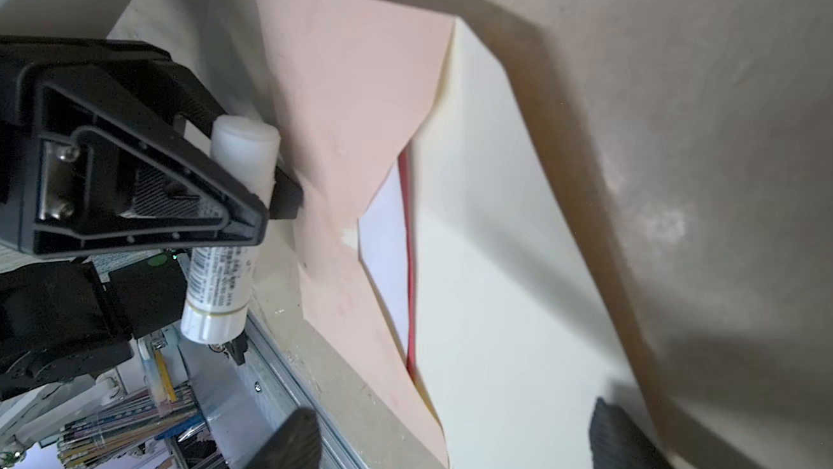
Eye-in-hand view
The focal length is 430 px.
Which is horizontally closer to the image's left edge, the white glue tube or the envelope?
the white glue tube
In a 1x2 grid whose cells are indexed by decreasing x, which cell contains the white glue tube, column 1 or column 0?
column 1
